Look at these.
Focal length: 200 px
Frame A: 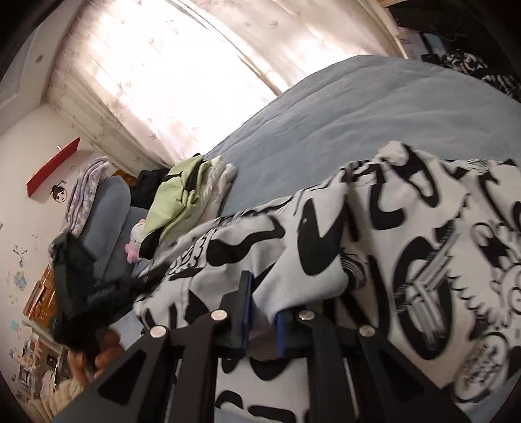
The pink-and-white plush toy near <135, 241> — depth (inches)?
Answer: 31.7 in
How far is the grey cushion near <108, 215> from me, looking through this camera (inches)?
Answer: 30.6 in
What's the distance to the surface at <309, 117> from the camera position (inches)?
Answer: 19.4 in
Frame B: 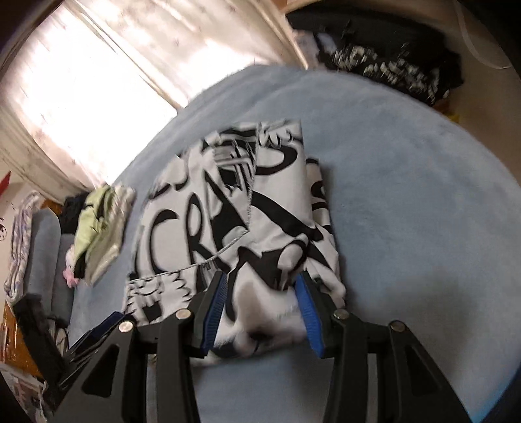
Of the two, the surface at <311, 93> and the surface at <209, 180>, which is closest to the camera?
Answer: The surface at <209, 180>
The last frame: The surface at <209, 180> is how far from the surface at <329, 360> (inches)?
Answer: 8.4 in
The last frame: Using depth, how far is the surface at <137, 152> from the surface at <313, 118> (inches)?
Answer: 52.6 in
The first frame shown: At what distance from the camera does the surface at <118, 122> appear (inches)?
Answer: 42.7 in
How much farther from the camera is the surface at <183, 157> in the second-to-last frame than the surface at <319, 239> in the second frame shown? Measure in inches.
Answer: 47.8 in
